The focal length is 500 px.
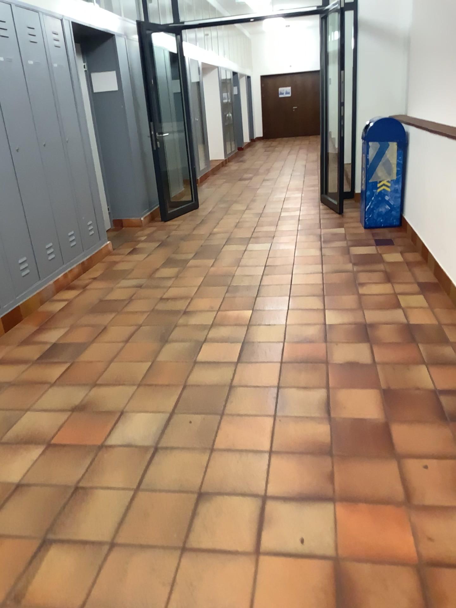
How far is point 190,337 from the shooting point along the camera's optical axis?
3158mm

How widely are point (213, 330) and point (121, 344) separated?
588 millimetres

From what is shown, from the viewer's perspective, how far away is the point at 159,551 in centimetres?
165

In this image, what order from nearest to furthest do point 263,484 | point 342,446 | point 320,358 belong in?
point 263,484
point 342,446
point 320,358

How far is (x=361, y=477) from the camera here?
190 centimetres

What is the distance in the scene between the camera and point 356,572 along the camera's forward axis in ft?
4.98

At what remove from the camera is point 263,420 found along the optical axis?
2285 millimetres

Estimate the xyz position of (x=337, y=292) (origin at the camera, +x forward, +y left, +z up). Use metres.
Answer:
(3.67, -0.80, 0.04)

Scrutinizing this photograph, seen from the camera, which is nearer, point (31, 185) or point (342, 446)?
point (342, 446)

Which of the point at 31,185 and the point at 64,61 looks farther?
the point at 64,61

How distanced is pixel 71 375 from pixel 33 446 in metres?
0.62

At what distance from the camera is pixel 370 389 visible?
245cm

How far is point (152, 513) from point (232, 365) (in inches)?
43.1

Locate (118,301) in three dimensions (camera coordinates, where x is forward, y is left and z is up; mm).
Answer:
(3836, 825, -33)

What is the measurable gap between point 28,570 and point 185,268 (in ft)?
10.1

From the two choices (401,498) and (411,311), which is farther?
(411,311)

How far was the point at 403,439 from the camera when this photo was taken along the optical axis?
2.09 metres

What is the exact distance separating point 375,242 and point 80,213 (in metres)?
2.81

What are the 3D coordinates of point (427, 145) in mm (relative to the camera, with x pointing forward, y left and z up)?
(4211, -1677, 1275)

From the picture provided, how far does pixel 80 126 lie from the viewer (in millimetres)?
4758

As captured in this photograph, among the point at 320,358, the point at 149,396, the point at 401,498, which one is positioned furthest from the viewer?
the point at 320,358

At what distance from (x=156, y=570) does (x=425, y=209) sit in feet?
12.3

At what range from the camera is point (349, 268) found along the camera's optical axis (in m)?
4.14
